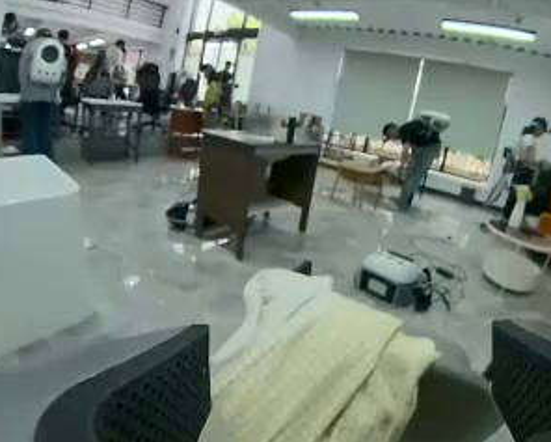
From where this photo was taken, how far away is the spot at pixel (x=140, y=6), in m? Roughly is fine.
4.99

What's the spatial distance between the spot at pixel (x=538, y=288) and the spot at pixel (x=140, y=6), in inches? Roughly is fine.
313

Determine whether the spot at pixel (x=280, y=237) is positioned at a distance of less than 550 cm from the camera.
yes

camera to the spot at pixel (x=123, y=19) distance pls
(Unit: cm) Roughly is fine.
499

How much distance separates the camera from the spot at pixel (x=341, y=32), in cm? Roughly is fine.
454

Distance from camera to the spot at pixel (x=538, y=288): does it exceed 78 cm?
yes

